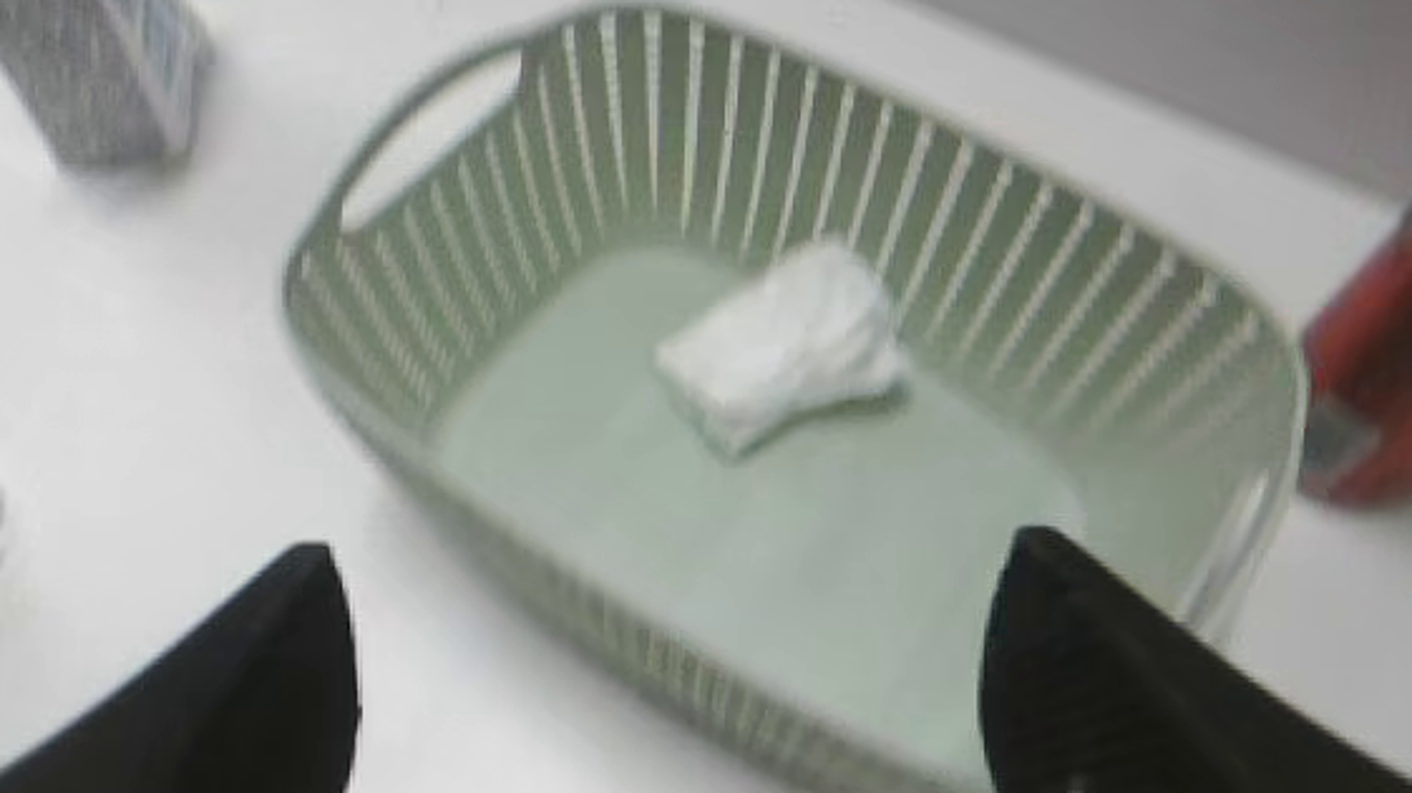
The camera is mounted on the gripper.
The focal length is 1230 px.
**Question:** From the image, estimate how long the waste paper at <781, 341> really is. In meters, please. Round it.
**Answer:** 0.06 m

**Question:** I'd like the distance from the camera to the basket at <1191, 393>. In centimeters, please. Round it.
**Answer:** 29 cm

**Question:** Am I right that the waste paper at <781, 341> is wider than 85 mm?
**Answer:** no

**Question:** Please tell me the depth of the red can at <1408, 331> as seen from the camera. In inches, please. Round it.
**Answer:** 12 in

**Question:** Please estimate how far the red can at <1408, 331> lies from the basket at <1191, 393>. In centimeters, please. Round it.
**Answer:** 5 cm

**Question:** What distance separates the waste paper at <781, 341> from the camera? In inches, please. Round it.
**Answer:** 13 in

